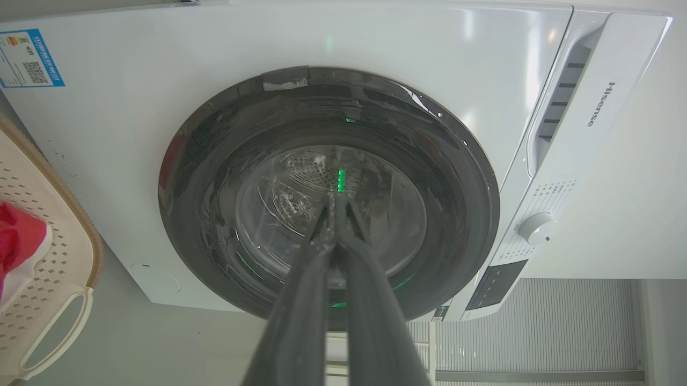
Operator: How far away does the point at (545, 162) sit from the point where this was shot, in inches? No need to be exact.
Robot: 15
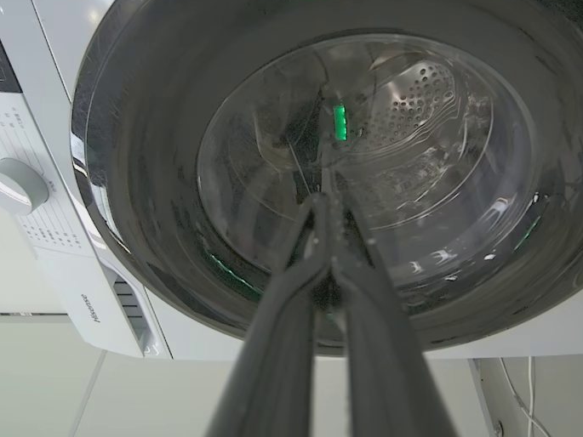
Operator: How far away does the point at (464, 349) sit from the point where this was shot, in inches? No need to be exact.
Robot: 21
